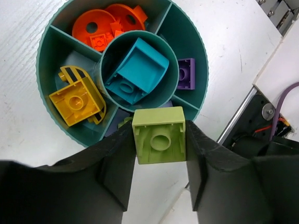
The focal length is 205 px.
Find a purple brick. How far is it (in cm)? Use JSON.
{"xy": [186, 73], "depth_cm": 21.1}
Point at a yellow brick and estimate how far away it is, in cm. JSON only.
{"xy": [77, 101], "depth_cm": 17.6}
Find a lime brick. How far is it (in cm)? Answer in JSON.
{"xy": [159, 141], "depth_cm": 13.5}
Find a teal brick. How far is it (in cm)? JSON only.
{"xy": [136, 72], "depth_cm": 16.0}
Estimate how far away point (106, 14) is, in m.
0.198
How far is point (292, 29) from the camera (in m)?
0.365
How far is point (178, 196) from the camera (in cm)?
31.1
